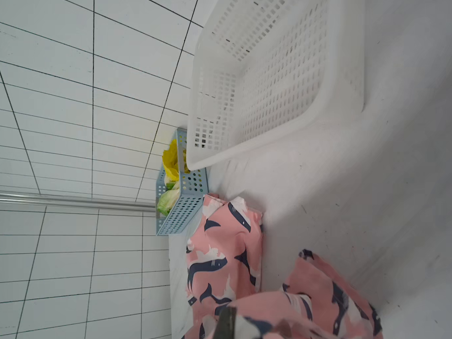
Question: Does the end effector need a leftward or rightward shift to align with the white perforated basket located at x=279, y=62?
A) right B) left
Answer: A)

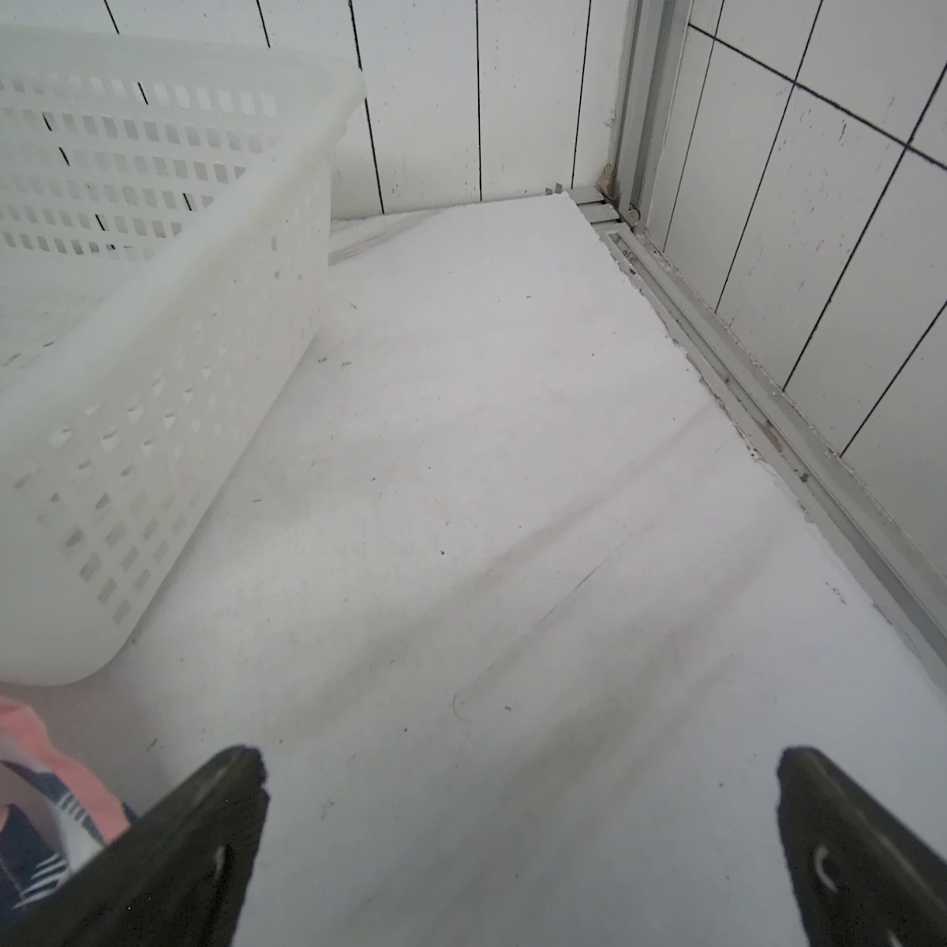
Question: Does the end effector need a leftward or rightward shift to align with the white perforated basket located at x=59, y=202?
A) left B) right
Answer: A)

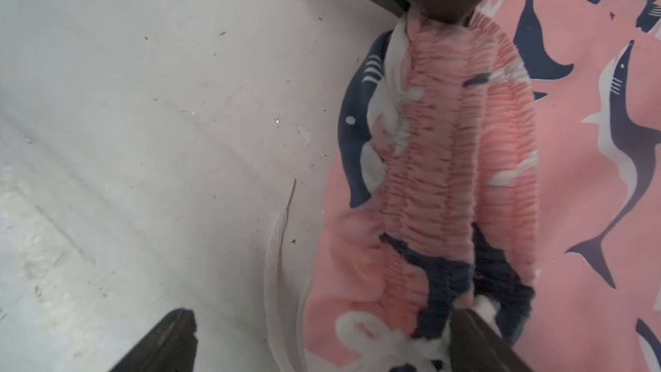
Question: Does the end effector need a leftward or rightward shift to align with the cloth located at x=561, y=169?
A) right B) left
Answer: A)

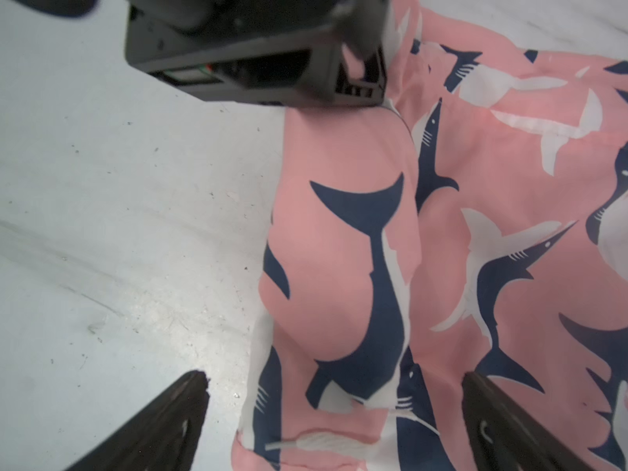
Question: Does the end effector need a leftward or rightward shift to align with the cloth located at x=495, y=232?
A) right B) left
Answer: A)

